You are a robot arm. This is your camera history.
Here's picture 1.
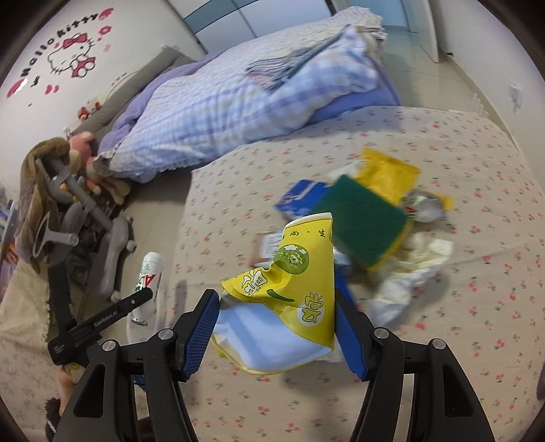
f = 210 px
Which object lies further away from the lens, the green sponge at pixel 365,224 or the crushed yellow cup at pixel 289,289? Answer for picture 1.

The green sponge is the farther one.

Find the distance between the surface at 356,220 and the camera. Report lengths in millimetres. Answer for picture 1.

Close to 180 mm.

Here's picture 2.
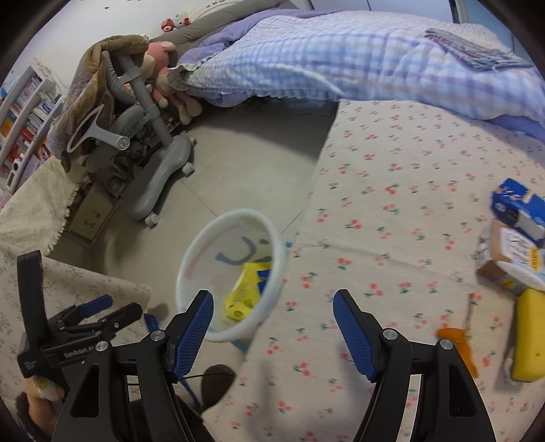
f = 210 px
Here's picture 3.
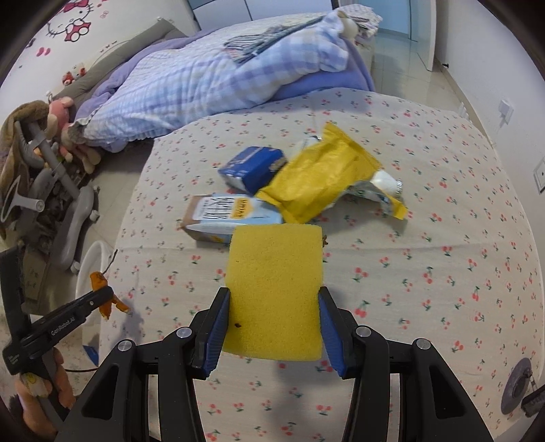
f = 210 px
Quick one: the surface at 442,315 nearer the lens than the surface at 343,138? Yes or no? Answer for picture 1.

Yes.

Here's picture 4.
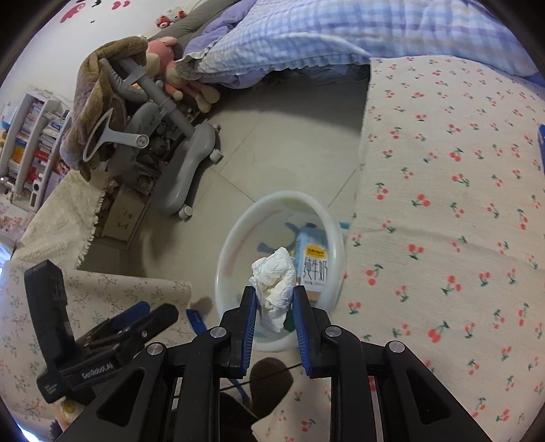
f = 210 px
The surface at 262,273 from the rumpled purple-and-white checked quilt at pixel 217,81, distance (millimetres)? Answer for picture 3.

They're about 432 mm apart.

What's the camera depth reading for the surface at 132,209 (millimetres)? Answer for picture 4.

It's roughly 1353 mm from the lens.

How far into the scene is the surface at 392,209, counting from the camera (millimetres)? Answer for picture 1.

I'd say 164 mm.

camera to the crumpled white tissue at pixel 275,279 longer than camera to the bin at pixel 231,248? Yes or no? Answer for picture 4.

No.

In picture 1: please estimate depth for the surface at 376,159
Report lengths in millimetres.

It's 213 mm away.

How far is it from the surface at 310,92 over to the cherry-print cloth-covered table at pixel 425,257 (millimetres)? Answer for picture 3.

About 354 mm, straight-line.

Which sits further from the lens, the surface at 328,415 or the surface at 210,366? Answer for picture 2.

The surface at 210,366.

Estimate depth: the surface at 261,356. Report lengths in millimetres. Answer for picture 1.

113 mm from the camera.

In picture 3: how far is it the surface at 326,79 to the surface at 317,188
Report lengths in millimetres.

Approximately 272 mm.

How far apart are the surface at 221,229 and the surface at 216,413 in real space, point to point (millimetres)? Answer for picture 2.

roughly 273 mm

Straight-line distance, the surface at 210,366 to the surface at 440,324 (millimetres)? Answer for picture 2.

Around 548 mm.

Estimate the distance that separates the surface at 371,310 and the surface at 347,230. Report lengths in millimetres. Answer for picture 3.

approx 90 mm

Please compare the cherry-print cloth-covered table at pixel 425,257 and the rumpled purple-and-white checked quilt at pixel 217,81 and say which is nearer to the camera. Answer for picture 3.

It's the cherry-print cloth-covered table.

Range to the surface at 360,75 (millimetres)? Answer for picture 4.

About 606 mm from the camera.

